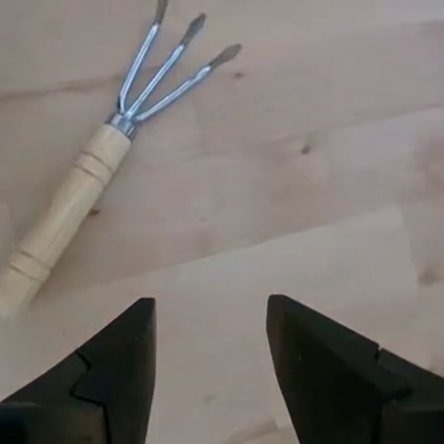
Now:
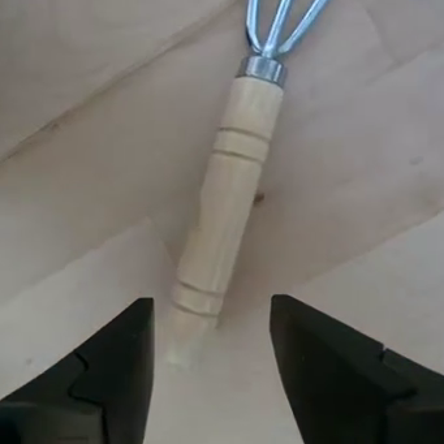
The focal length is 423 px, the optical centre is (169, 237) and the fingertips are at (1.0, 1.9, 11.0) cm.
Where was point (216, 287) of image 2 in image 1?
[47, 260]
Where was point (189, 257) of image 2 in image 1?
[34, 232]
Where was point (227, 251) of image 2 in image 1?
[62, 237]
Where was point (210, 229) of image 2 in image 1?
[55, 217]
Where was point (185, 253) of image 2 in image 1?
[32, 229]
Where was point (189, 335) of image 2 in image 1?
[15, 290]
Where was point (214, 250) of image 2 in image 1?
[53, 233]
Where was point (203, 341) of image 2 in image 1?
[24, 300]
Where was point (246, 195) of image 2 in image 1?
[87, 203]
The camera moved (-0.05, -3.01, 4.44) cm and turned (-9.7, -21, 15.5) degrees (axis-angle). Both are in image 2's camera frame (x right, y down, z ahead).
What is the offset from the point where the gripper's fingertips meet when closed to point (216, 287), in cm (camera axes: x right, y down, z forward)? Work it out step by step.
Same point in image 1: (47, 260)
Lens distortion: small
Corrected for the turn = (47, 260) rotated by (9.7, 21, -15.5) degrees = (204, 199)
Shift in y = 199 − 287 = -88 px
Pixels from centre = 199 − 237 = -38 px
Depth = (focal length × move down − pixels from centre × move ahead) ÷ shift = (423 × (-3.01) − (-38) × 4.44) ÷ (-88) = (-1273.23 − (-168.72)) ÷ (-88) = -1104.51 ÷ (-88) = 12.6 cm
Right of the camera = (x − centre x) × depth ÷ focal length = (216 − 169) × 12.6 ÷ 423 = 1.4 cm
Down from the camera = (y − centre y) × depth ÷ focal length = (287 − 237) × 12.6 ÷ 423 = 1.5 cm
Offset = (right, down, depth) − fingertips = (1.4, 1.5, 12.6) − (1.0, 1.9, 11.0) = (0.4, -0.4, 1.6) cm
Between the fingers? no
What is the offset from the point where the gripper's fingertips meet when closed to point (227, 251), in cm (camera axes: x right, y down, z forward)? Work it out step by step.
Same point in image 1: (62, 237)
Lens distortion: small
Corrected for the turn = (62, 237) rotated by (9.7, 21, -15.5) degrees = (212, 173)
Shift in y = 173 − 251 = -78 px
Pixels from centre = 173 − 237 = -64 px
Depth = (focal length × move down − pixels from centre × move ahead) ÷ shift = (423 × (-3.01) − (-64) × 4.44) ÷ (-78) = (-1273.23 − (-284.16)) ÷ (-78) = -989.07 ÷ (-78) = 12.7 cm
Right of the camera = (x − centre x) × depth ÷ focal length = (227 − 169) × 12.7 ÷ 423 = 1.7 cm
Down from the camera = (y − centre y) × depth ÷ focal length = (251 − 237) × 12.7 ÷ 423 = 0.4 cm
Offset = (right, down, depth) − fingertips = (1.7, 0.4, 12.7) − (1.0, 1.9, 11.0) = (0.7, -1.5, 1.7) cm
Between the fingers? no
